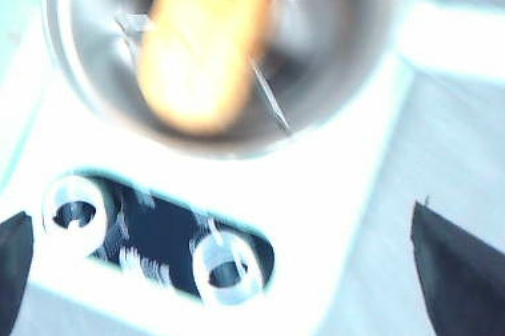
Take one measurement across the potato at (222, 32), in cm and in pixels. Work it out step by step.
True size ≈ 5.2 cm
Opposite edges: (151, 12), (264, 45)
Apparent size = sqrt((264 - 151)^2 + (45 - 12)^2) = 118 px
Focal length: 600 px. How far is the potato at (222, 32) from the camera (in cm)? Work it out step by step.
Distance = focal length * true size / apparent size = 600 * 5.2 / 118 = 26.4 cm
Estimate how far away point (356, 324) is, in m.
0.37
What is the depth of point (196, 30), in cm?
25.8
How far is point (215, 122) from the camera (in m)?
0.26
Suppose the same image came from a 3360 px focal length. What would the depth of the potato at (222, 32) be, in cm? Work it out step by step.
Distance = focal length * true size / apparent size = 3360 * 5.2 / 118 = 148.1 cm
